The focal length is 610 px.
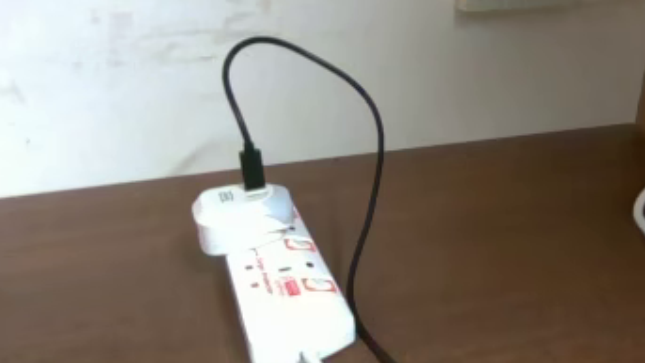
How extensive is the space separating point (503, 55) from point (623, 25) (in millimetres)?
144

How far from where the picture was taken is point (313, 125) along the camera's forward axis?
0.637m

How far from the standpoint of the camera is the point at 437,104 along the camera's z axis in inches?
25.74

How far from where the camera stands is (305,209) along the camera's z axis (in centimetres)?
54.9

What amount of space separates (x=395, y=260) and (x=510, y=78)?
297mm

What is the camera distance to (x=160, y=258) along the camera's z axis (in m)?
0.484

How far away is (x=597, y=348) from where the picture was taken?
360 mm

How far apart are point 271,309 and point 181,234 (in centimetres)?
17.3

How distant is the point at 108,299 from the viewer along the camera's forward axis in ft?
1.432

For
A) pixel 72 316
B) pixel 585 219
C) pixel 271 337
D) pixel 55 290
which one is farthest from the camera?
pixel 585 219

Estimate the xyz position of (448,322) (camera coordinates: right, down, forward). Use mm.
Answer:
(83, 93, 392)

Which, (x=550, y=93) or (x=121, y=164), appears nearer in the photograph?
(x=121, y=164)

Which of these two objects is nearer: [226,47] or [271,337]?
[271,337]

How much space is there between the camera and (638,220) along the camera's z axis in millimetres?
495

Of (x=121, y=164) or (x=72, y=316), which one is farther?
(x=121, y=164)

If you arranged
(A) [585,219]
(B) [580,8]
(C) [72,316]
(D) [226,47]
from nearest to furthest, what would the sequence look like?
(C) [72,316]
(A) [585,219]
(D) [226,47]
(B) [580,8]

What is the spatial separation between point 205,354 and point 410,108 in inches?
14.52

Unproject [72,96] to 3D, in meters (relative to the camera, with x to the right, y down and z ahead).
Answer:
(-0.225, -0.075, 0.580)

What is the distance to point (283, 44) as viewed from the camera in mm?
594

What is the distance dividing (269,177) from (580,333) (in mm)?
338

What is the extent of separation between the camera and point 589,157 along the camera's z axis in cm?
62.9

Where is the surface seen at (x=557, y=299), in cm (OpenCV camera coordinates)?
(16.3, 8.2, 40.7)

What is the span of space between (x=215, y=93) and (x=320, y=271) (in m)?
0.260
